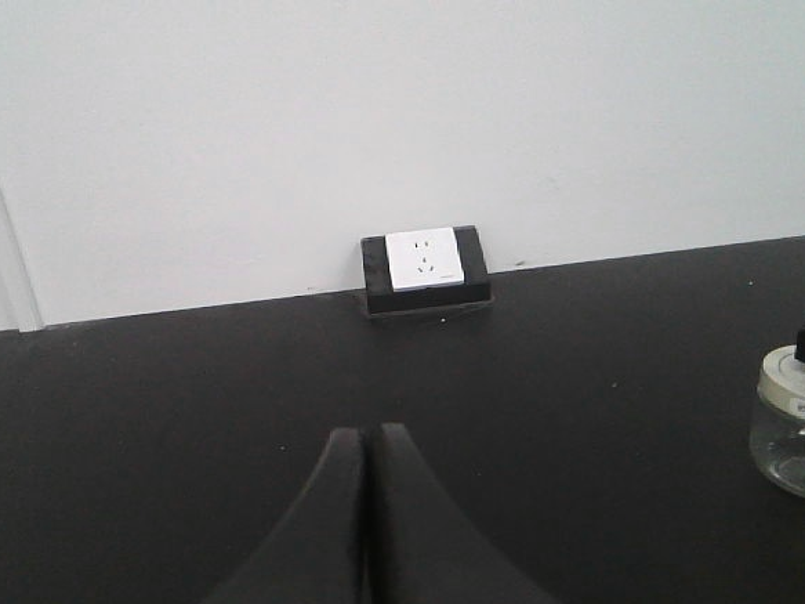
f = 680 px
<question>sideways move needed to align with the jar at 786,440, in centimetres? A rough figure will do. Spell it out.</question>
<answer>Right: twenty-six centimetres.</answer>
<question>Measured only along the gripper's pointing direction, how far away from the fingertips is the jar at 786,440, in centimetres? A rough figure will do. Spell it out.</question>
<answer>Twenty-six centimetres.</answer>
